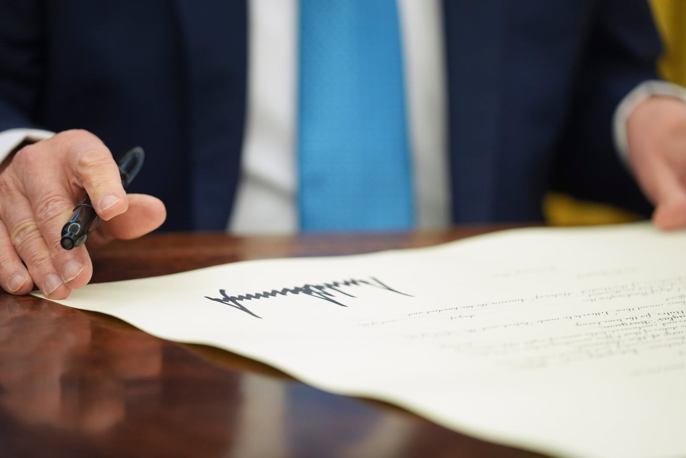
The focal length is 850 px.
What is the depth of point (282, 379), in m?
0.460
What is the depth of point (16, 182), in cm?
66.8
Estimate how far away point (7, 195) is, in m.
0.659
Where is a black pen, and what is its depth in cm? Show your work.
Location: (85, 208)
Endpoints: (62, 247), (142, 149)
Span in pixels = sqrt((142 - 62)^2 + (247 - 149)^2) = 127 px
True span ≈ 8.7 cm
Distance = focal length * true span / span in pixels = 850 * 8.7 / 127 = 58.2 cm
